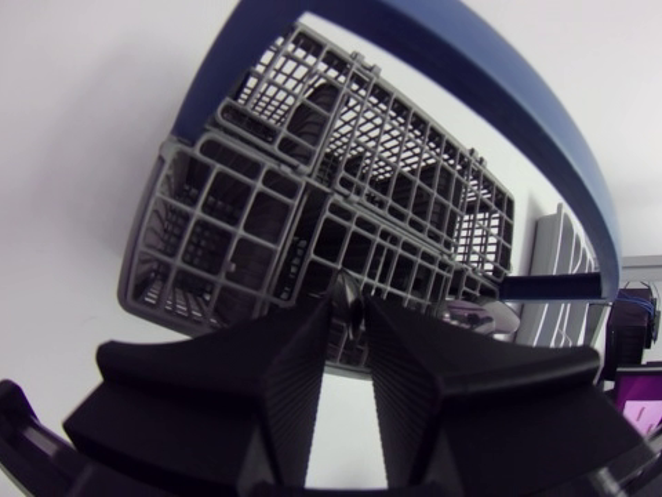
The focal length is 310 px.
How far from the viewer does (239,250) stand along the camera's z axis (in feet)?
0.380

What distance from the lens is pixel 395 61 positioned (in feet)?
1.037

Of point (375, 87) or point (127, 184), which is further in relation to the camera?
point (127, 184)

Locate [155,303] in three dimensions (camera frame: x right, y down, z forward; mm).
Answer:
(-65, 21, 102)

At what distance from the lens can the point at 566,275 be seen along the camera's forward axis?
15.2 centimetres

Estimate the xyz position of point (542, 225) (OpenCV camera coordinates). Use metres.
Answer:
(0.373, -0.034, 0.461)

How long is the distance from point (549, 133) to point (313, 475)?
1.085 feet

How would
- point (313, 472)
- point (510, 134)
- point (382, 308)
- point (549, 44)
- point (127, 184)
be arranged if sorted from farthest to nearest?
1. point (549, 44)
2. point (313, 472)
3. point (127, 184)
4. point (382, 308)
5. point (510, 134)

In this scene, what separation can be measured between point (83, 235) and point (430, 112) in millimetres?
377

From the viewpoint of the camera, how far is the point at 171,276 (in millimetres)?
101

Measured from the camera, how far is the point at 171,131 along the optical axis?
0.323 ft

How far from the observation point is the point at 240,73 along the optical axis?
59mm

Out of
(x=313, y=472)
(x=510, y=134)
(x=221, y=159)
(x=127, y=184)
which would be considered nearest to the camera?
(x=510, y=134)

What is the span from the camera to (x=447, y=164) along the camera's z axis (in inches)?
6.99

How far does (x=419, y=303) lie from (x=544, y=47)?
21.75 inches

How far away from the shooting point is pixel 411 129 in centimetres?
16.9

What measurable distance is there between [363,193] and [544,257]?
45.3 cm

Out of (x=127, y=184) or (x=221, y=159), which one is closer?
(x=221, y=159)

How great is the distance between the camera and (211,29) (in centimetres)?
21.2

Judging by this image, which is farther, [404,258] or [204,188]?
[404,258]

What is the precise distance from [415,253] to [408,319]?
3.28 inches

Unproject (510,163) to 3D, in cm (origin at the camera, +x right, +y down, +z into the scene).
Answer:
(29.4, -13.5, 43.7)
